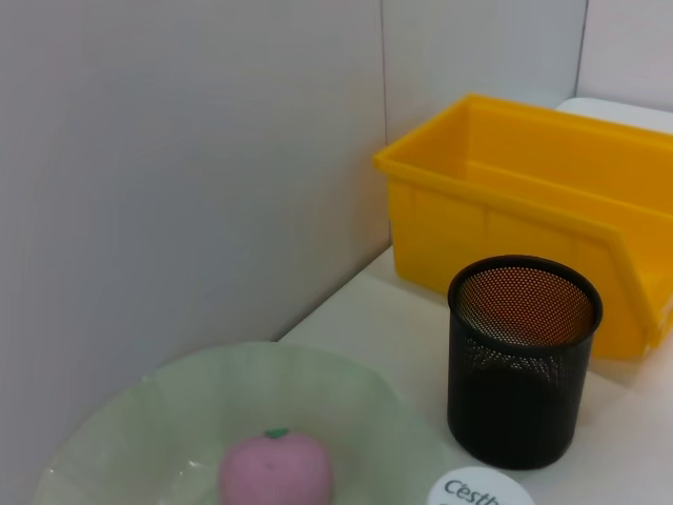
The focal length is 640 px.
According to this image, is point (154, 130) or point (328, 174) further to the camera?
point (328, 174)

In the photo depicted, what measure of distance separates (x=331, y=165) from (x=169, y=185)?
150 mm

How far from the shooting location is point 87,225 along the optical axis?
341 millimetres

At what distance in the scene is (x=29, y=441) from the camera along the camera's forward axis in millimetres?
355

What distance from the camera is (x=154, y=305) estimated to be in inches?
15.45

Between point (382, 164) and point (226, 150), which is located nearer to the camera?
point (226, 150)

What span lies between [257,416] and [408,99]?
0.960ft

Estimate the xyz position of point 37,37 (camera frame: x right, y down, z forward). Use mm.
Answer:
(-131, -99, 291)

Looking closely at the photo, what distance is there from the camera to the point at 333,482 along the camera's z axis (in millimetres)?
379

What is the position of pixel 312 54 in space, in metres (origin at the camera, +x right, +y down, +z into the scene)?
(-0.011, -0.136, 0.434)

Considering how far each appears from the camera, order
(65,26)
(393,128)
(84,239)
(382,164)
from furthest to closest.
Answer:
1. (393,128)
2. (382,164)
3. (84,239)
4. (65,26)

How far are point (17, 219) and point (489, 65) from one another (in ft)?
1.55

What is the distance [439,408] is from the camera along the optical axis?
1.412ft

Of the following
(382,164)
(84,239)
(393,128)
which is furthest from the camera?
(393,128)

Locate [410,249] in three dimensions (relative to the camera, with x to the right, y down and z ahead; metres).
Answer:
(0.065, -0.005, 0.514)

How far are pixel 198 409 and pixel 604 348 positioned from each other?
0.900 feet

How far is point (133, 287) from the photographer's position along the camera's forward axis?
1.235ft

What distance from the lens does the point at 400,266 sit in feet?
1.76

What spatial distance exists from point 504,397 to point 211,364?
0.577 feet

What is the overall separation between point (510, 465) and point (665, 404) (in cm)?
11.8

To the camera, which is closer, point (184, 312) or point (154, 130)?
point (154, 130)

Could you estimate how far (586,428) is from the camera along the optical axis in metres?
0.41

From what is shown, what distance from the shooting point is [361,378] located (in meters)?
0.38
